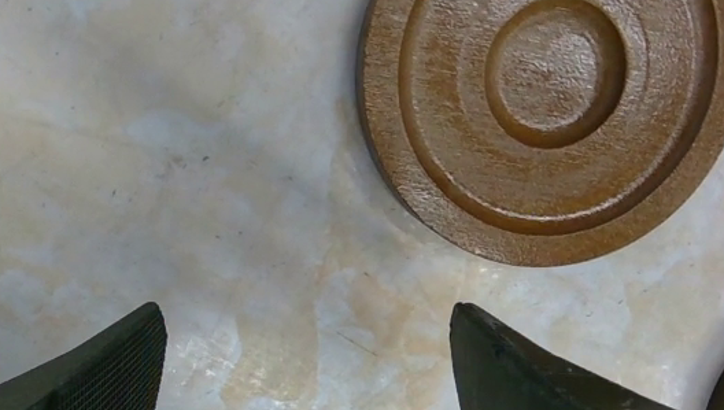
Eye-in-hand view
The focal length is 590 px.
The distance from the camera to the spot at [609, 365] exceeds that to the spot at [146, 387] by 2.9 inches.
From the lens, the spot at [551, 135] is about 7.0 inches away.
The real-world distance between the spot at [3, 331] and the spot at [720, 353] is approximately 9.1 inches.
